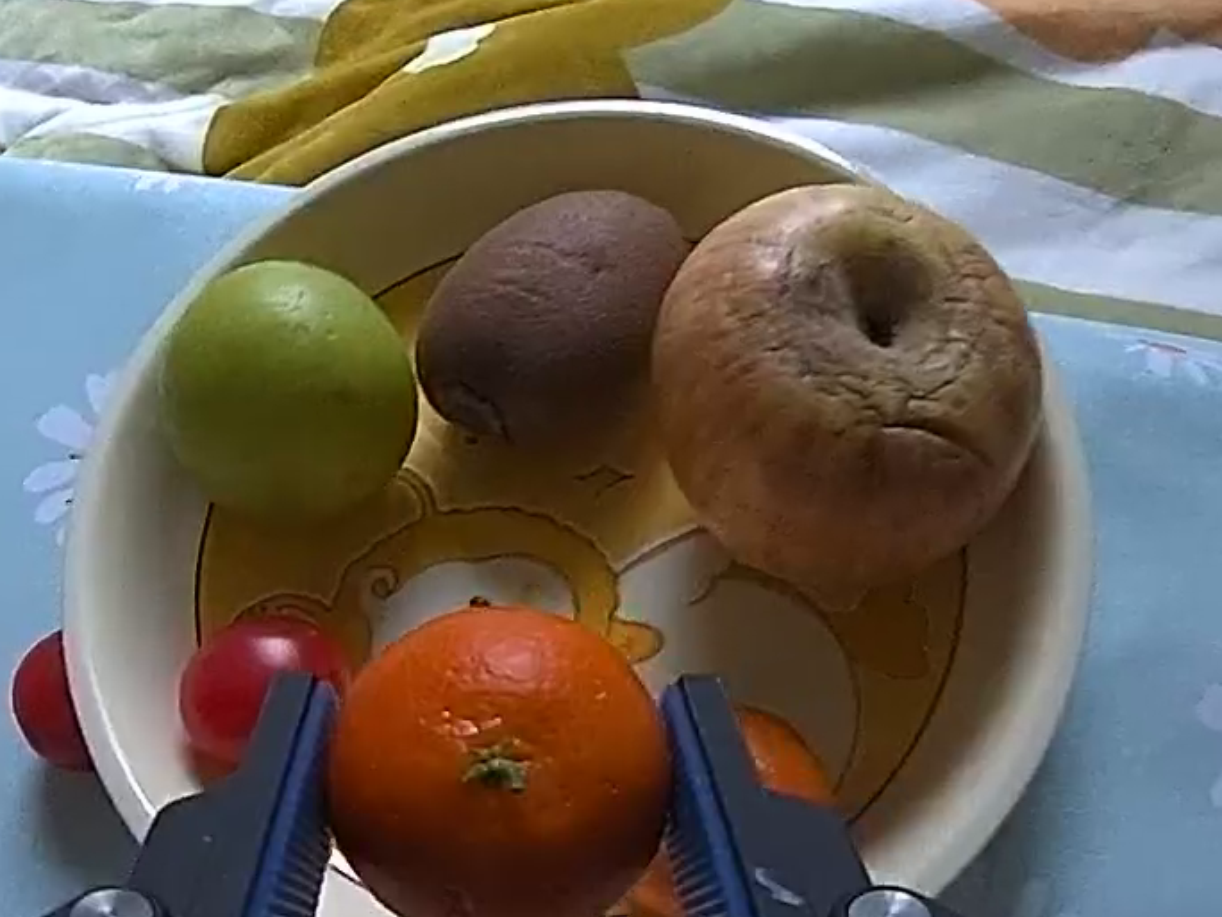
Question: Please state whether the red tomato @ (220, 692) is down or up from the green fruit @ (290, 385) in the image frame.
A) up B) down
Answer: B

Question: Would a finger opening of 10 centimetres be wide enough for the green fruit @ (290, 385)?
A) Yes B) No
Answer: A

Question: Must the red tomato @ (220, 692) go left or right to be in the horizontal centre of the picture?
A) right B) left
Answer: A

Question: Which way does the green fruit @ (290, 385) need to move, left or right, to be horizontally centred in the photo?
A) left B) right
Answer: B

